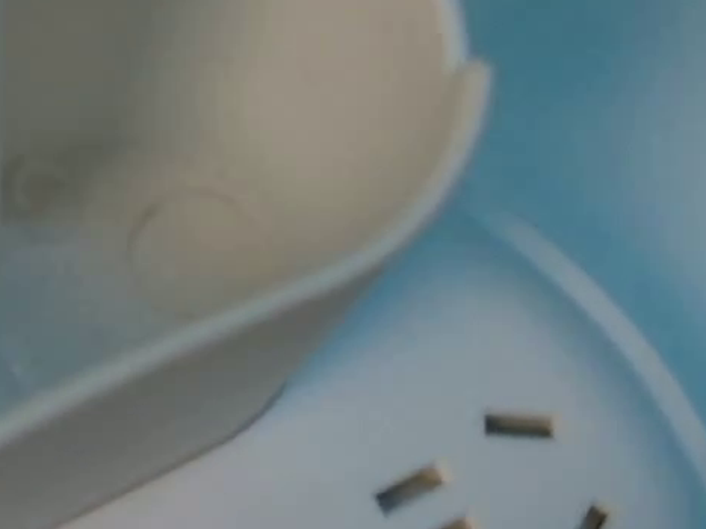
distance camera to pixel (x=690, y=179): 0.19m
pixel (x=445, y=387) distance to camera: 0.14m
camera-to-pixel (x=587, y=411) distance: 0.14m
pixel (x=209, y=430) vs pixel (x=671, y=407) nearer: pixel (x=209, y=430)
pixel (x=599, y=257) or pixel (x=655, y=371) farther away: pixel (x=599, y=257)
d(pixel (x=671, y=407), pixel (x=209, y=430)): 0.05m
